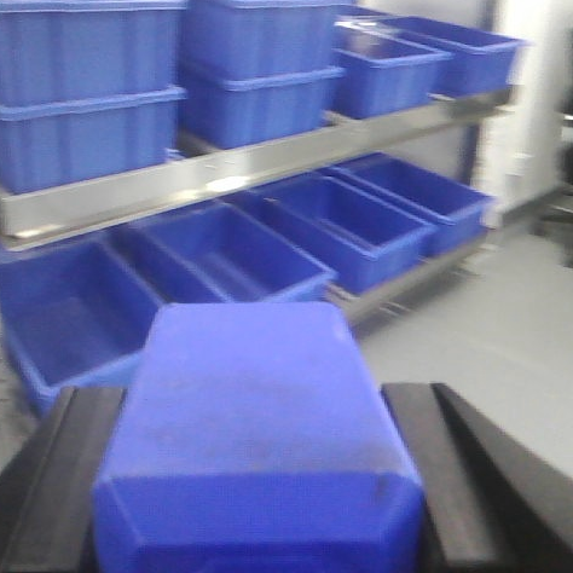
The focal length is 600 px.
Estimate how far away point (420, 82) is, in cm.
171.4
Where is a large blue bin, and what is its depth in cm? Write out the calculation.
Position in the image: (255, 458)
Opposite edges: (111, 438), (399, 438)
Apparent size = 399 − 111 = 288 px
Physical size ≈ 4.0 cm
Depth = focal length × physical size / apparent size = 600 × 4.0 / 288 = 8.3 cm
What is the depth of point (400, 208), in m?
2.239
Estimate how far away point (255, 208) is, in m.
2.103
